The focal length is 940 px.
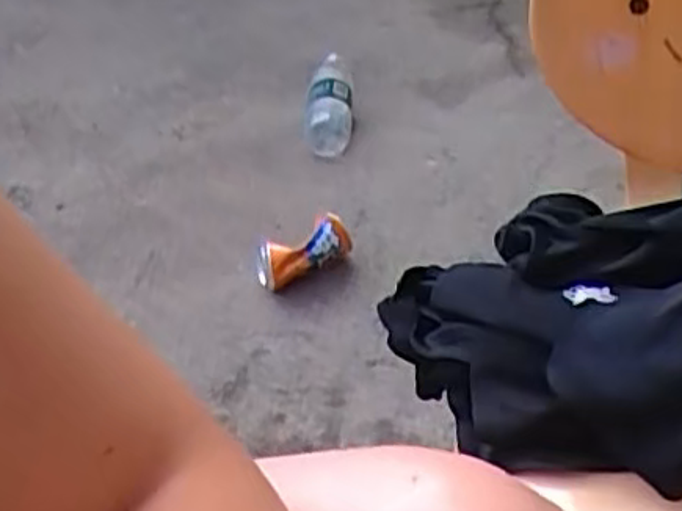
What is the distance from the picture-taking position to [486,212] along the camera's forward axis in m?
1.059

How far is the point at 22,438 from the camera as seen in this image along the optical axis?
0.809 ft

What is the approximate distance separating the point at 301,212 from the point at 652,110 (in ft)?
1.751

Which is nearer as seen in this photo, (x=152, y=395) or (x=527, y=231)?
(x=152, y=395)

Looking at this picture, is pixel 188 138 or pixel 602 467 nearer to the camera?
pixel 602 467

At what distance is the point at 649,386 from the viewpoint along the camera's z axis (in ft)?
1.509

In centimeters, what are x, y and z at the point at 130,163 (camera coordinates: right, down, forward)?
(-27.2, -11.9, 121.8)

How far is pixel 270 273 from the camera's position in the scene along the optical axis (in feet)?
3.335

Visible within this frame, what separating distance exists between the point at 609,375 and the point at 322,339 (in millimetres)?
510

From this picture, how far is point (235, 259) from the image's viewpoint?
3.480 feet

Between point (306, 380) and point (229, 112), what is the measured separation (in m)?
0.496

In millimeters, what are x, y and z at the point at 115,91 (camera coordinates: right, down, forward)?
(-316, -229, 1320)

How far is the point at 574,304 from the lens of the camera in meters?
0.524

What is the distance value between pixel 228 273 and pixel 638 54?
1.891ft

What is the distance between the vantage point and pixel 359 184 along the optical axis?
1152 mm

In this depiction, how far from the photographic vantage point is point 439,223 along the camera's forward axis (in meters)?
1.112

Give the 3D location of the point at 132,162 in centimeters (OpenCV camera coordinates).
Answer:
(-27.1, -12.1, 122.3)

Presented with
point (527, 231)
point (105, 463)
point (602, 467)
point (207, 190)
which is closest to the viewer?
point (105, 463)

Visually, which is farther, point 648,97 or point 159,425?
point 648,97

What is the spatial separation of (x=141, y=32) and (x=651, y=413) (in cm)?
121.5

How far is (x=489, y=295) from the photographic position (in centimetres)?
55.1

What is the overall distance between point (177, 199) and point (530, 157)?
0.438 m

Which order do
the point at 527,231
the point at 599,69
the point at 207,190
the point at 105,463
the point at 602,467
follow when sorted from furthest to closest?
the point at 207,190, the point at 599,69, the point at 527,231, the point at 602,467, the point at 105,463
